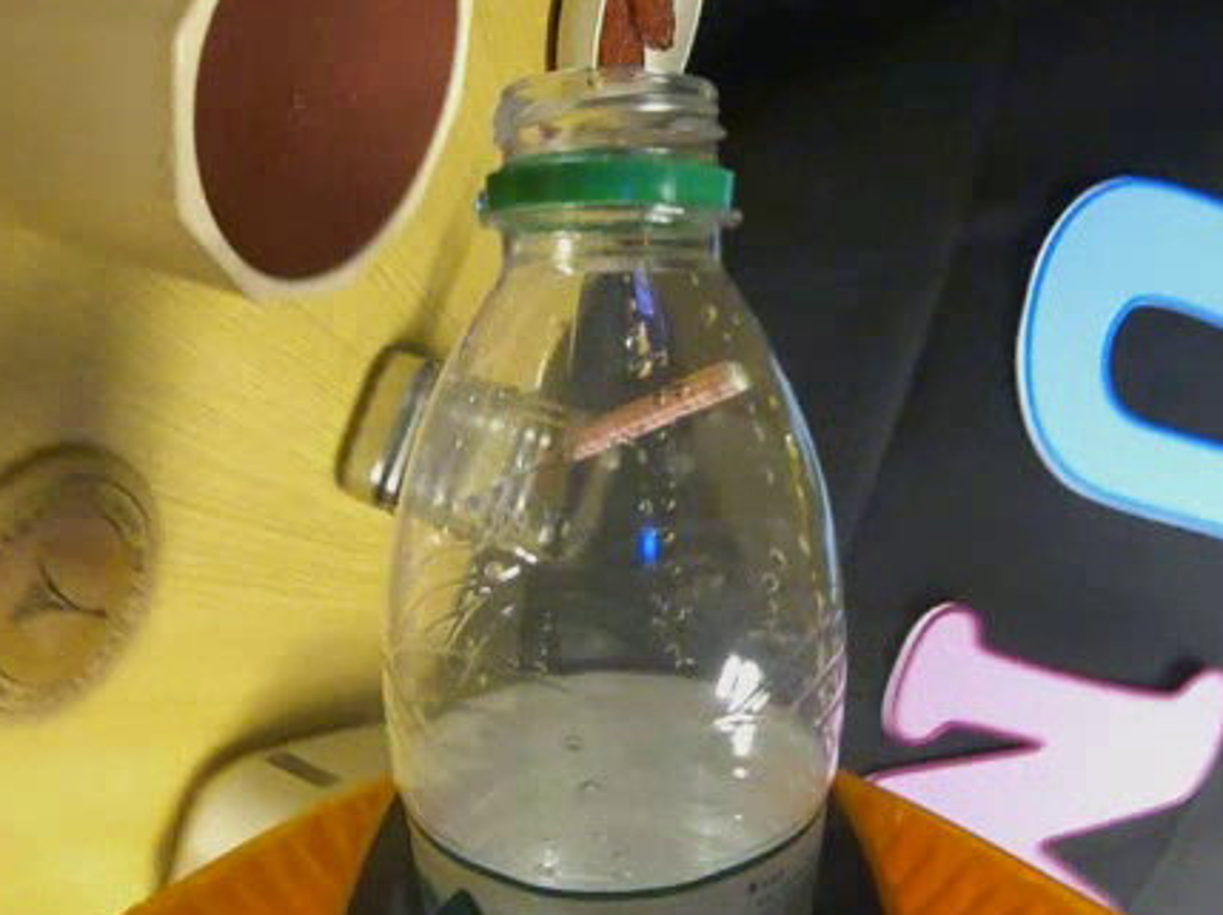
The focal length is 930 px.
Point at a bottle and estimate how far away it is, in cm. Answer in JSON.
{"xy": [614, 676], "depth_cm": 9.5}
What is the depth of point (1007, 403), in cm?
63.5
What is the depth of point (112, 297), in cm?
22.9
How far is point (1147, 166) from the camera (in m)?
0.660
